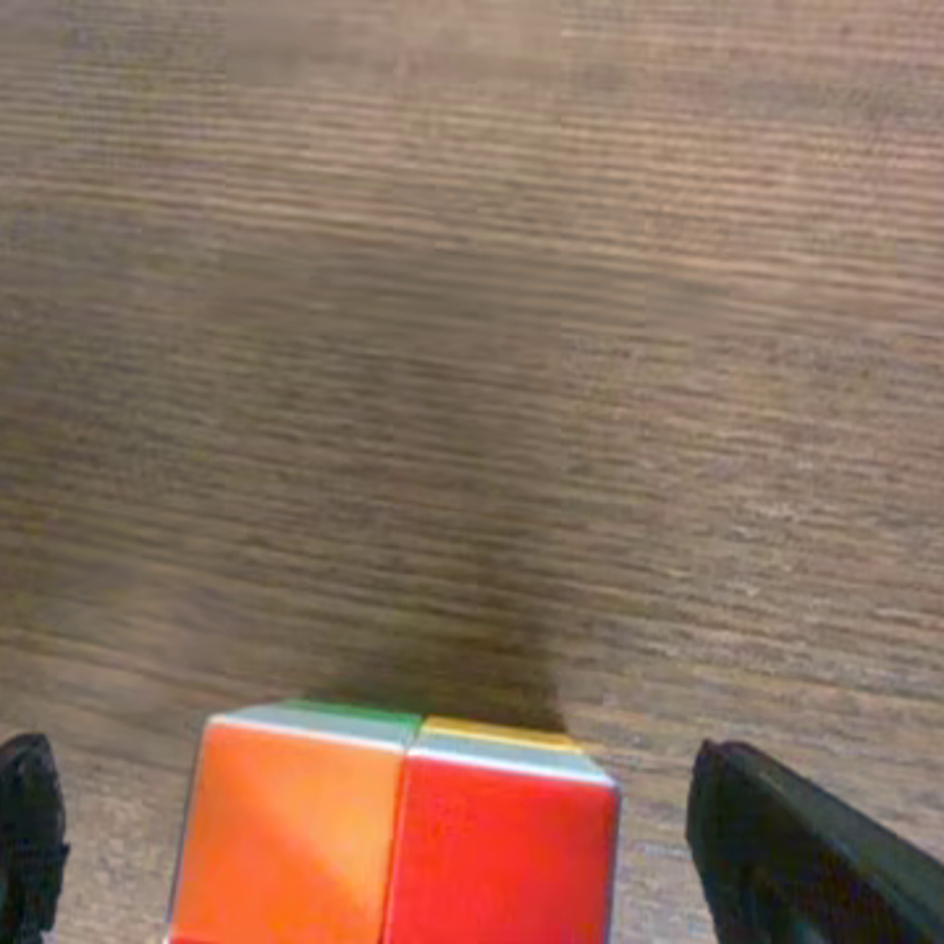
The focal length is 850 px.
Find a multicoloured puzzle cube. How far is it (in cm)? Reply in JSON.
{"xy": [389, 827], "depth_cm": 9.5}
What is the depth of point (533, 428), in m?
0.16
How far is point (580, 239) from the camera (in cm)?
16.3
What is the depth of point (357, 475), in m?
0.16
